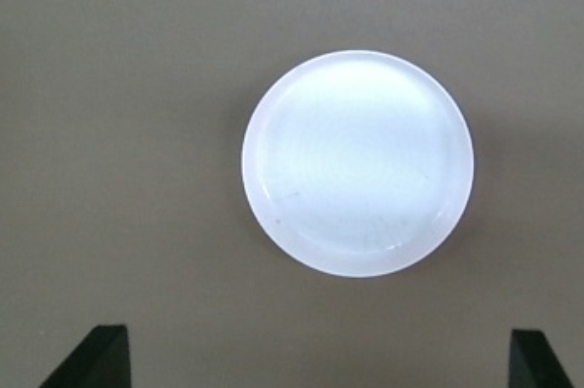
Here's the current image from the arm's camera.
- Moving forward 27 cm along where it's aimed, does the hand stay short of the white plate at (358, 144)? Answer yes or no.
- yes
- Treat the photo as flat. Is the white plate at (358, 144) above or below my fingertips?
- above
